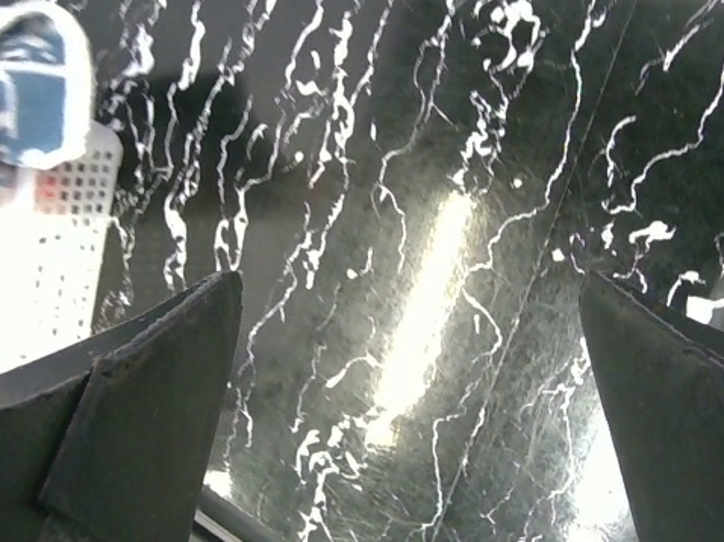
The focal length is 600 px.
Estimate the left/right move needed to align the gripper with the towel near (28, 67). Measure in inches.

9 inches to the left.

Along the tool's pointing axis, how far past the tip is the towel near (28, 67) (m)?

0.21 metres.

